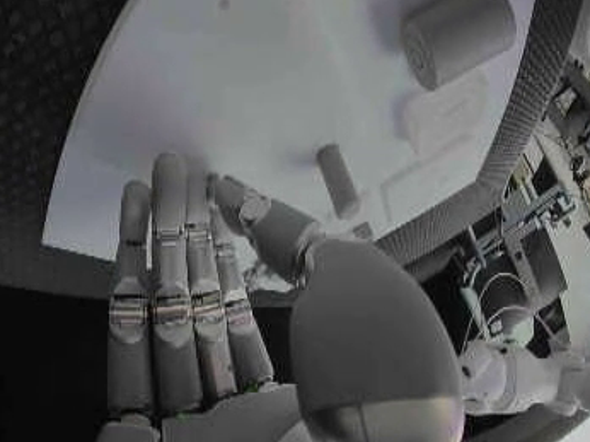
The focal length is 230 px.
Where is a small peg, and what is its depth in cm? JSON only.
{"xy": [338, 176], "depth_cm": 13.0}
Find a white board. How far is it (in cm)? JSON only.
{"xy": [258, 43], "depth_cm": 7.8}
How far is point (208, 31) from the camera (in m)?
0.07
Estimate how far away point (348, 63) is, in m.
0.10
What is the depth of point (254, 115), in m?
0.11
